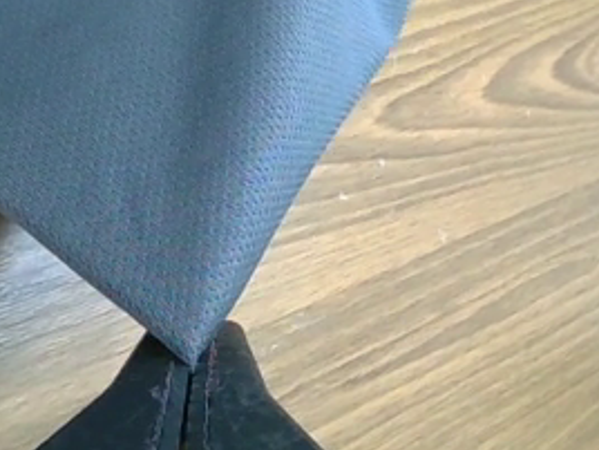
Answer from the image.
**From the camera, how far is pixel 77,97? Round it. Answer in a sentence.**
In camera coordinates, pixel 77,97 has a depth of 0.14 meters.

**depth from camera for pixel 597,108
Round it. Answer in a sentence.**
The z-distance from the camera to pixel 597,108 is 0.31 meters.

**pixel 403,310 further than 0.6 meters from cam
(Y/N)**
N.

